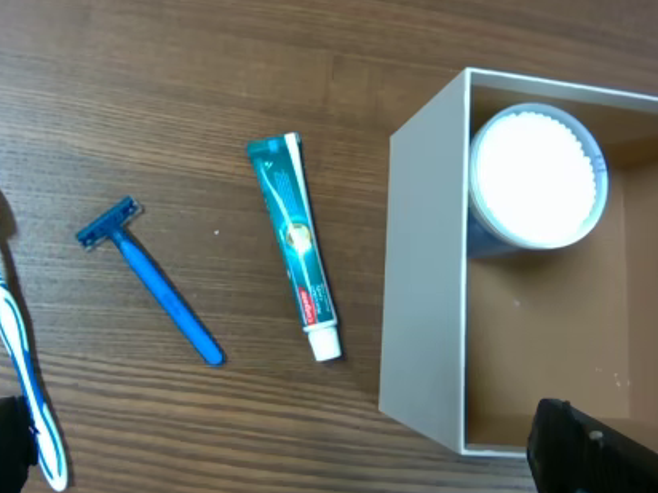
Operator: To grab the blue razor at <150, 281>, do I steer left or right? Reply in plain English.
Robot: Aligning the TCP with the blue razor at <150, 281> requires a shift to the left.
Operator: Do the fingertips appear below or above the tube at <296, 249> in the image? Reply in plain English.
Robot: In the image, the fingertips are below the tube at <296, 249>.
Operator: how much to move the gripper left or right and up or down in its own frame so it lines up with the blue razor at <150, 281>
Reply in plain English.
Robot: In gripper coordinates, pointing the fingers straight at the blue razor at <150, 281> calls for a shift of 7.6 cm to the left and 8.2 cm down.
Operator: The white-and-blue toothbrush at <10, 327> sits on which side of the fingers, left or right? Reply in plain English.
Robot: To line up with the white-and-blue toothbrush at <10, 327>, the gripper must shift left.
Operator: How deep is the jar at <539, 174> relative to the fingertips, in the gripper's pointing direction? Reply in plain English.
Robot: The approach depth from the fingertips to the jar at <539, 174> is about 19.6 cm.
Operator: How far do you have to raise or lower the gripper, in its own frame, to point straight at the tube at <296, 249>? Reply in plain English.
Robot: The up/down move of the end effector in its own frame that lines it up with the tube at <296, 249> is 7.2 cm down.
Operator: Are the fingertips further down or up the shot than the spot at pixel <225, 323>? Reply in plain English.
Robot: In the shot, the fingertips appear further down.
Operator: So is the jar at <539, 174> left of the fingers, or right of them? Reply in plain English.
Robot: In this image, the jar at <539, 174> sits on the gripper's right.
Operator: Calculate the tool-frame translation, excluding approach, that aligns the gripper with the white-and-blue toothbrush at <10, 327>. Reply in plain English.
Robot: To line the gripper up with the white-and-blue toothbrush at <10, 327> in its own frame, it should move 15.4 cm to the left and 10.0 cm down.
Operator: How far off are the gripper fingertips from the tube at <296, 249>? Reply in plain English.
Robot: The separation between the fingertips and the tube at <296, 249> measures 22.3 cm.
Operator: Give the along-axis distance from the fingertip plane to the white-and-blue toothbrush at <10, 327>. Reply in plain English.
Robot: Moving straight along its axis, the tool tip reaches the level of the white-and-blue toothbrush at <10, 327> after 16.9 cm.
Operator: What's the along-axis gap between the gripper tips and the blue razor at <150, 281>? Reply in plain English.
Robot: The blue razor at <150, 281> lies ahead of the gripper tips, along the gripper axis, by 18.9 cm.
